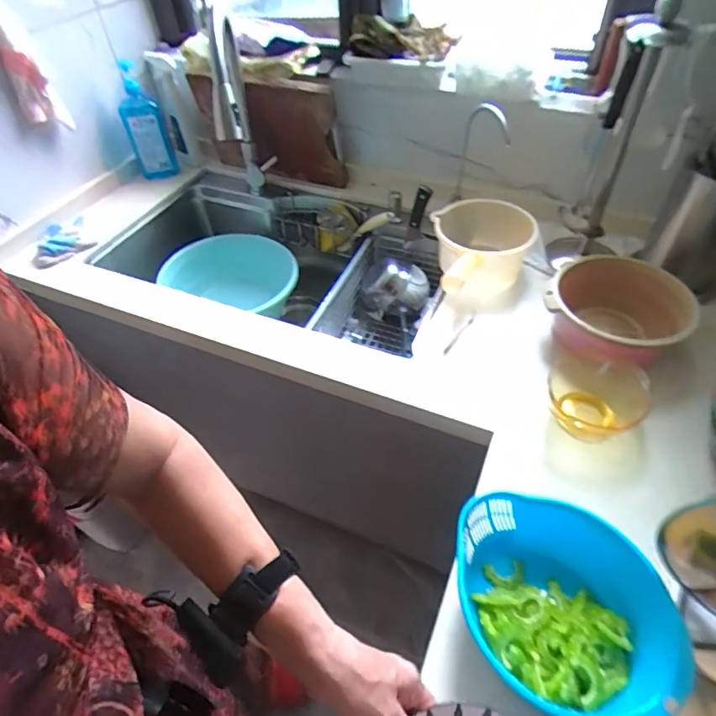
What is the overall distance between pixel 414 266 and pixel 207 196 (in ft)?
1.986

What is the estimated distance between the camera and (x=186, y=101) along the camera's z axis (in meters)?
1.235

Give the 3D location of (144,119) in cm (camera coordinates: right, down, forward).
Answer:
(-53.0, -59.0, 119.0)

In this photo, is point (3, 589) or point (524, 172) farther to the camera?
point (524, 172)

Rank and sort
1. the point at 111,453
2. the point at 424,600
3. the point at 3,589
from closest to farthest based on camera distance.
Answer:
the point at 3,589, the point at 111,453, the point at 424,600

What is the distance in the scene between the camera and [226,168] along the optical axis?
1.273 metres

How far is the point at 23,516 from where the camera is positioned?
0.779 ft

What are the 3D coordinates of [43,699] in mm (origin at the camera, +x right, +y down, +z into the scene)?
(-148, 161, 226)

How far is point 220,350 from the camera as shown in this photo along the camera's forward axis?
87.2cm

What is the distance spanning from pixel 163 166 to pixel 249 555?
3.822 feet

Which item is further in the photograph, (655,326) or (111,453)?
(655,326)

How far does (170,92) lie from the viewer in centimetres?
124.9

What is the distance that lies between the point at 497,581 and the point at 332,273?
37.58 inches

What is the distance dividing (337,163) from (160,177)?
0.479 metres

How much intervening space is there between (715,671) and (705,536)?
0.140 metres

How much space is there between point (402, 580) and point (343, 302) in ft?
2.653

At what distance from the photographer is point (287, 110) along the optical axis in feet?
3.724

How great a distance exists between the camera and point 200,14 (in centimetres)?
125.2

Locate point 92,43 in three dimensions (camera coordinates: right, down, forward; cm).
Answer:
(-62.8, -74.4, 113.4)

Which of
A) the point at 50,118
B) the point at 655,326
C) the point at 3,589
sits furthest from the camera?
the point at 50,118

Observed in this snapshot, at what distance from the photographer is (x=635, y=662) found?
49.1 cm

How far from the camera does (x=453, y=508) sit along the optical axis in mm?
1245

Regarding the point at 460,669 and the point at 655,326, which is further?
the point at 655,326
